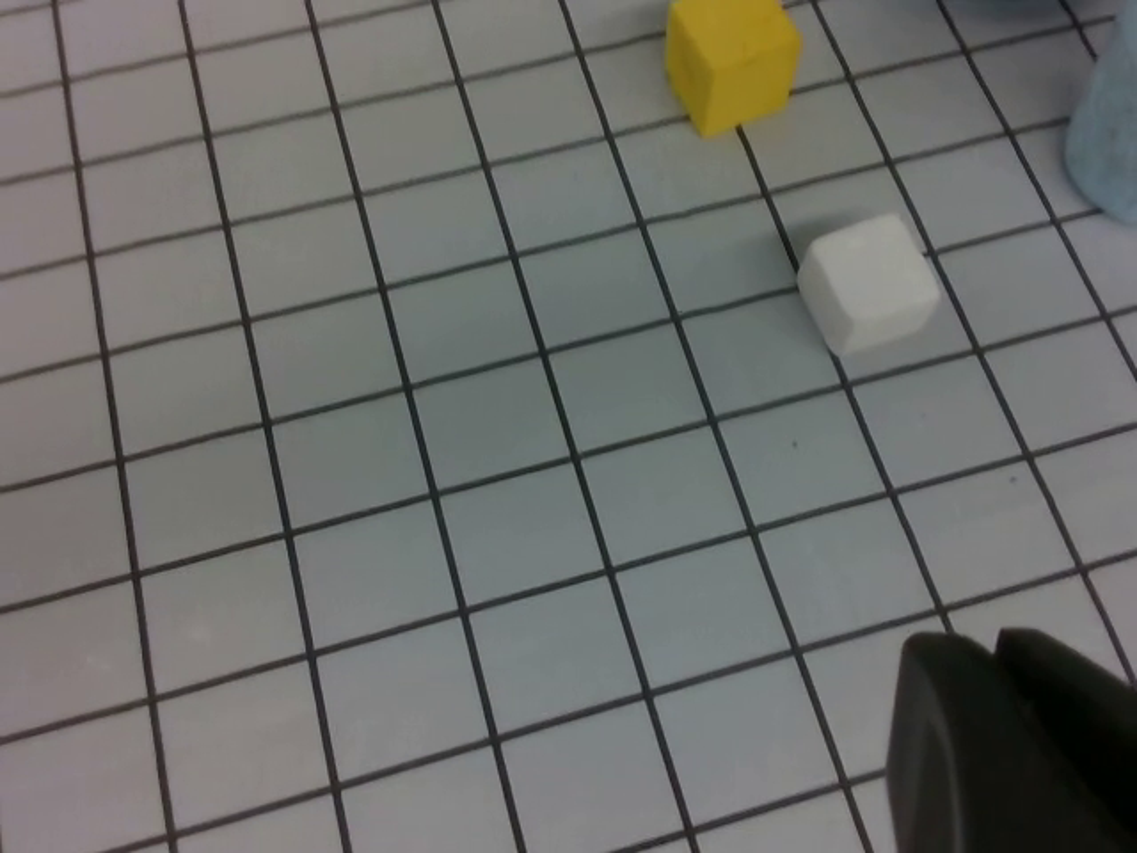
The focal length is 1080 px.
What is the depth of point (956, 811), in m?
0.084
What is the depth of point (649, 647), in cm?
36.7
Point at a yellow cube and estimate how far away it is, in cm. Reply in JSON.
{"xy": [732, 48], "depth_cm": 43.2}
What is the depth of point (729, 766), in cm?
35.4
